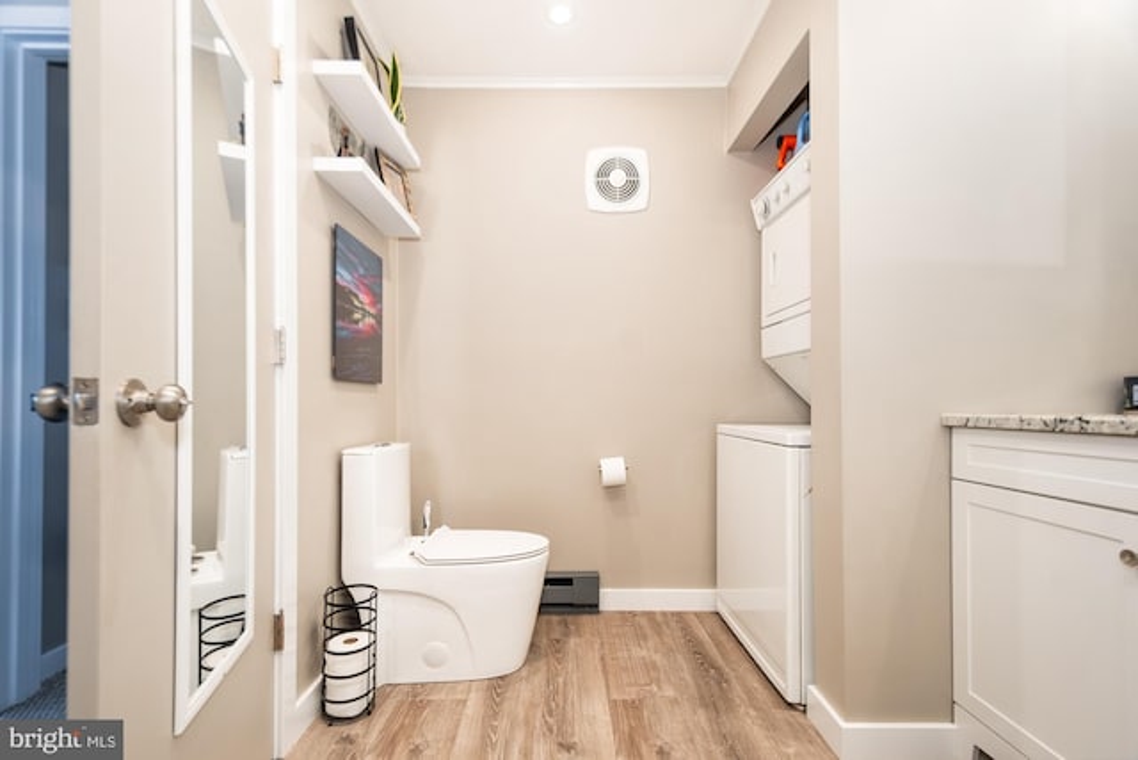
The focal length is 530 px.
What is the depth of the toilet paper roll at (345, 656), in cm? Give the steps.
Endpoints: (324, 654), (371, 654)
True span ≈ 14.5 cm
Span in pixels = 371 - 324 = 47 px
Distance = focal length × true span / span in pixels = 530 × 14.5 / 47 = 163.5 cm
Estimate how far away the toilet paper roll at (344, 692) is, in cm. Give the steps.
Endpoints: (323, 690), (373, 690)
True span ≈ 15.2 cm
Span in pixels = 373 - 323 = 50 px
Distance = focal length × true span / span in pixels = 530 × 15.2 / 50 = 161.1 cm
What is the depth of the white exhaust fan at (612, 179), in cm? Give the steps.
Endpoints: (616, 146), (616, 213)
True span ≈ 31.6 cm
Span in pixels = 213 - 146 = 67 px
Distance = focal length × true span / span in pixels = 530 × 31.6 / 67 = 250.0 cm
